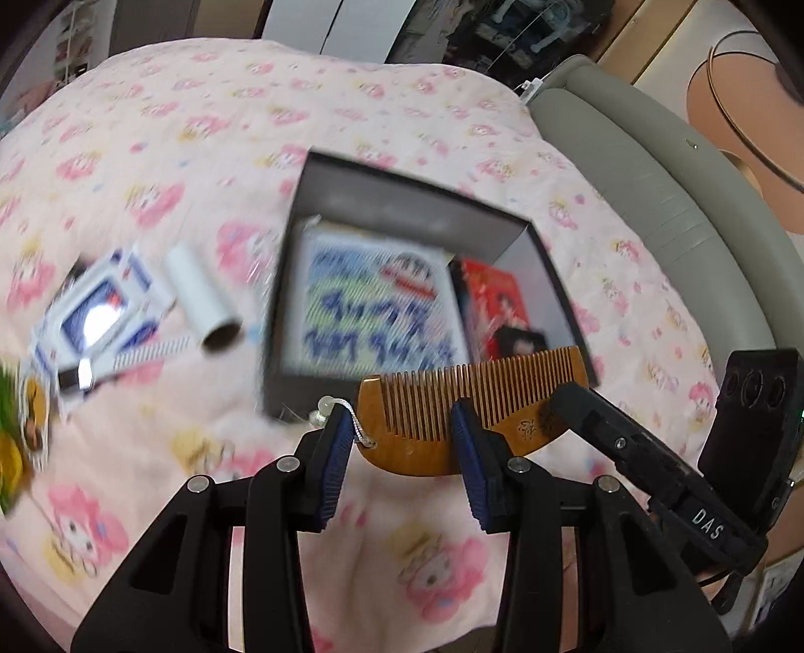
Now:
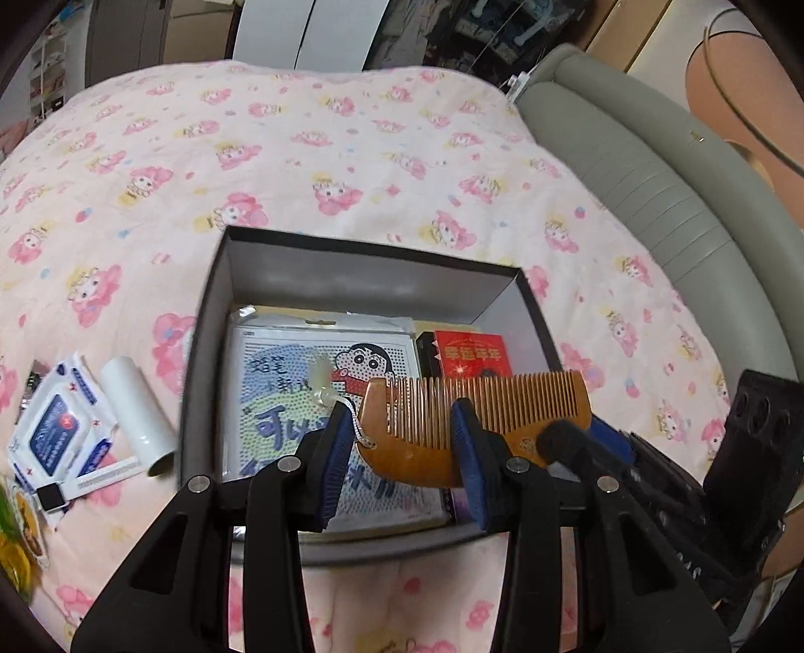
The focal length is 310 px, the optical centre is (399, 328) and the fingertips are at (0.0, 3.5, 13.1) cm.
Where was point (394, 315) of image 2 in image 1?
[428, 243]
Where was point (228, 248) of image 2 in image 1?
[307, 169]
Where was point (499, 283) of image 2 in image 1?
[514, 230]
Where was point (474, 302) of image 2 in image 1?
[493, 244]
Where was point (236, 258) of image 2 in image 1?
[310, 178]
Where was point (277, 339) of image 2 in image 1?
[335, 243]
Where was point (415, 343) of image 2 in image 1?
[447, 266]
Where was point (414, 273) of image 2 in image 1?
[447, 214]
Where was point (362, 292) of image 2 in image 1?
[403, 224]
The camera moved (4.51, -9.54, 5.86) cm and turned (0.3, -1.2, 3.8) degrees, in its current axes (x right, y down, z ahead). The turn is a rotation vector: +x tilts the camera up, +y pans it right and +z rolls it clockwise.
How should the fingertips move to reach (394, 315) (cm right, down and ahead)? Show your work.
Same point in image 1: (428, 243)
Lens distortion: small
With the camera's turn undone = (428, 243) rotated by (-0.3, 1.2, -3.8) degrees = (429, 243)
Parallax in y = 243 - 315 = -72 px
Pixels from centre = 243 - 328 = -85 px
Depth = (focal length * move down - pixels from centre * move ahead) / parallax = (310 * (-9.54) - (-85) * 5.86) / (-72) = (-2957.4 - (-498.1)) / (-72) = -2459.3 / (-72) = 34.2 cm
Right of the camera = (x - centre x) * depth / focal length = (394 - 399) * 34.2 / 310 = -0.6 cm
Down from the camera = (y - centre y) * depth / focal length = (315 - 328) * 34.2 / 310 = -1.4 cm
Offset = (right, down, depth) - fingertips = (-0.6, -1.4, 34.2) - (0.0, 3.5, 13.1) = (-0.6, -4.9, 21.1) cm
Between the fingers? no
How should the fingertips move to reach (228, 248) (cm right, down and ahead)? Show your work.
Same point in image 1: (307, 169)
Lens distortion: too large to triangulate
Depth by eye ~ 24.2 cm
Right of the camera ~ -15.4 cm
Down from the camera ~ -7.2 cm
Offset = (right, down, depth) - fingertips = (-15.4, -7.2, 24.2) - (0.0, 3.5, 13.1) = (-15.4, -10.7, 11.1) cm
Between the fingers? no
